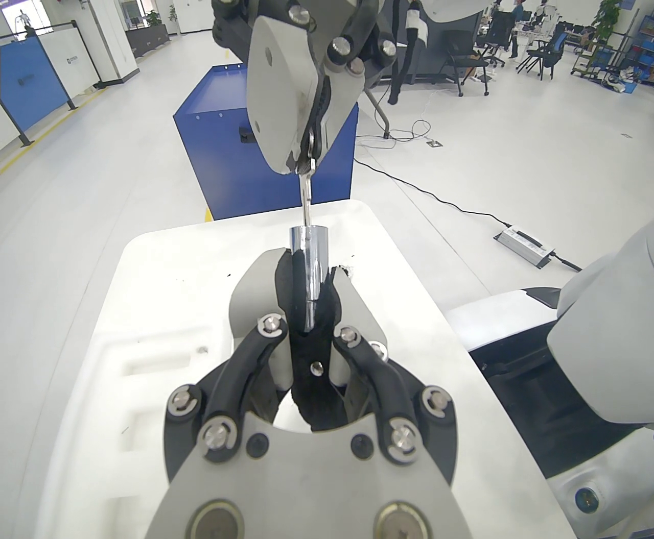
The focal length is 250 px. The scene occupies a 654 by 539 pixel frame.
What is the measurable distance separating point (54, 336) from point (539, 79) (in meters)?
7.146

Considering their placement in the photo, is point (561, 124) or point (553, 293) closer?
point (553, 293)

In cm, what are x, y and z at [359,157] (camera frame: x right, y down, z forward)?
(40.8, -102.0, 212.0)

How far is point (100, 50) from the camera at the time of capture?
12.957ft

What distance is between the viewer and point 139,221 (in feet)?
5.233

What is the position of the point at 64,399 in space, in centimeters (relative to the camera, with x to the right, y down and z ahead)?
(-97.5, 49.3, 87.8)

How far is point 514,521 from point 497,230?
163.3cm

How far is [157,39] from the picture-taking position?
17.740 ft

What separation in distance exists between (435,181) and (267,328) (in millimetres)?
2124

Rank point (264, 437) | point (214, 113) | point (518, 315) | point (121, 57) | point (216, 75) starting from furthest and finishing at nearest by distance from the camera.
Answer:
point (121, 57) > point (216, 75) > point (518, 315) > point (214, 113) > point (264, 437)

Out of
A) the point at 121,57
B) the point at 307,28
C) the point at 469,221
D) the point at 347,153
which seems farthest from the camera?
the point at 121,57

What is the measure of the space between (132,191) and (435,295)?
223.9 cm

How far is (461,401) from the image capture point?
12.74 inches

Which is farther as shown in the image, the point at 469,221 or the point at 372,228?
the point at 469,221

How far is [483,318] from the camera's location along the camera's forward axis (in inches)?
26.91

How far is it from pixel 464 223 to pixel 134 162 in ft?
9.099

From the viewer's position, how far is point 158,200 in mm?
1752

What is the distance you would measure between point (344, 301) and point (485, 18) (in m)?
6.193

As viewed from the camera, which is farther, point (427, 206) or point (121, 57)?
point (121, 57)

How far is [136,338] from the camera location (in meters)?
0.367

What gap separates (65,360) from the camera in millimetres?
983

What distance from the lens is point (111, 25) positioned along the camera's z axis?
12.917 feet

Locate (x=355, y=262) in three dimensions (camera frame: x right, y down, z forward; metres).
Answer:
(0.087, -0.024, 0.505)
